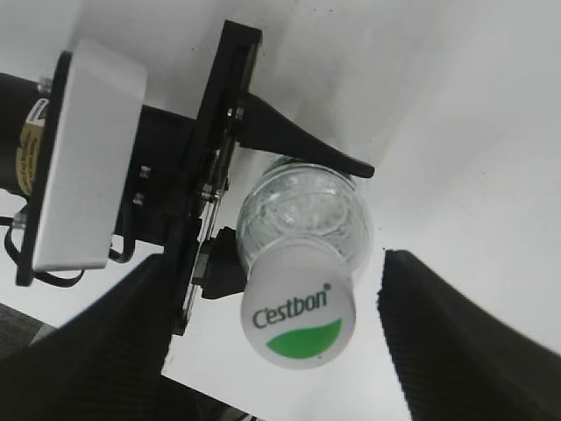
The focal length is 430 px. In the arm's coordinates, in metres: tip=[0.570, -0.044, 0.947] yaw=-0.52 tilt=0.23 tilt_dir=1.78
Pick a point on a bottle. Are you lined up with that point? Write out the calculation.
Bottle: at (312, 249)
Going straight down, the gripper lands at: (279, 283)
Offset right in the image: about 0.008 m
Offset up in the image: about 0.008 m
Image right, in the arm's axes = (cos(yaw), sin(yaw)) = (cos(-0.52), sin(-0.52)) = (0.868, -0.497)
Image up, in the arm's axes = (-sin(yaw), cos(yaw)) = (0.497, 0.868)
Move = offset right * image right + offset up * image up = 0.008 * (0.868, -0.497) + 0.008 * (0.497, 0.868) = (0.011, 0.003) m
Goal = tip + move = (0.570, -0.044) + (0.011, 0.003) = (0.581, -0.041) m
Distance to move = sqrt(0.011^2 + 0.003^2) = 0.011 m
Lined up (within 0.02 m)? 0.011 < 0.02, so yes
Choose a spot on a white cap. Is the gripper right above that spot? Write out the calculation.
White cap: at (299, 311)
Going straight down, the gripper lands at: (279, 283)
Offset right in the image: about 0.005 m
Offset up in the image: about -0.007 m
Image right, in the arm's axes = (cos(yaw), sin(yaw)) = (cos(-0.52), sin(-0.52)) = (0.868, -0.497)
Image up, in the arm's axes = (-sin(yaw), cos(yaw)) = (0.497, 0.868)
Move = offset right * image right + offset up * image up = 0.005 * (0.868, -0.497) + (-0.007) * (0.497, 0.868) = (0.001, -0.009) m
Goal = tip + move = (0.570, -0.044) + (0.001, -0.009) = (0.571, -0.053) m
Distance to move = sqrt(0.001^2 + (-0.009)^2) = 0.009 m
Lined up (within 0.02 m)? 0.009 < 0.02, so yes
